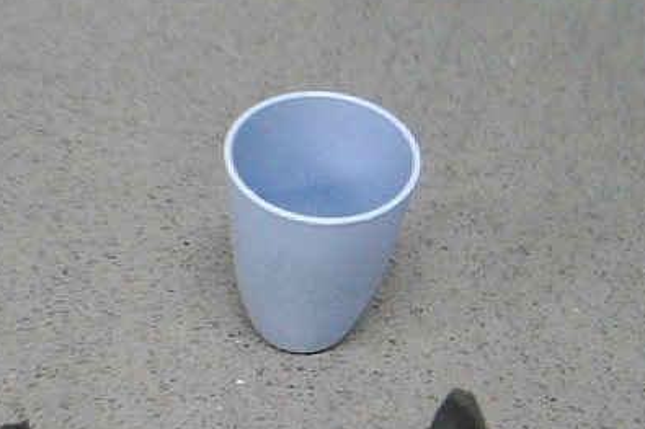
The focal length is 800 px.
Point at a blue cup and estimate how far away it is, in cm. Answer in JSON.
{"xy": [322, 163], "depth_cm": 36.2}
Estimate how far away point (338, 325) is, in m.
0.367
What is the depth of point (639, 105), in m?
0.514
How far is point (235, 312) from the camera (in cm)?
40.1
